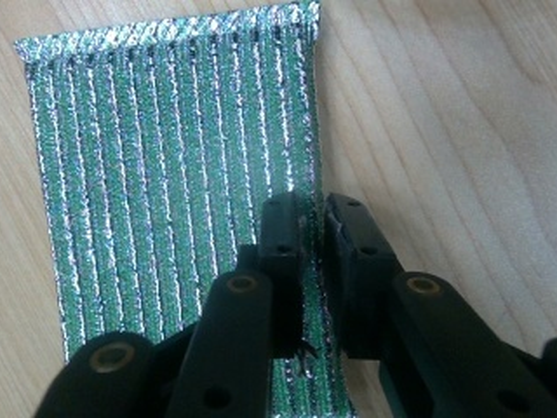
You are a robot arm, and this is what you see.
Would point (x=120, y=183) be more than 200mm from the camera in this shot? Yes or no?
no
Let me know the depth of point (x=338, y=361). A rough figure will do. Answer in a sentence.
The camera is 103mm from point (x=338, y=361).
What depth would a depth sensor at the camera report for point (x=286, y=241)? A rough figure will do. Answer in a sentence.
I'd estimate 80mm.
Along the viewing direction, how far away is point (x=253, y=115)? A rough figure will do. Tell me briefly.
Roughly 101mm from the viewpoint.
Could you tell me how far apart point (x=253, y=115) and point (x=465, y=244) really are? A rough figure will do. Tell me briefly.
Looks like 75mm.
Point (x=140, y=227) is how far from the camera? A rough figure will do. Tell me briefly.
Estimated at 113mm.
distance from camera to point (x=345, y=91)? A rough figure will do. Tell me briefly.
Close to 118mm.
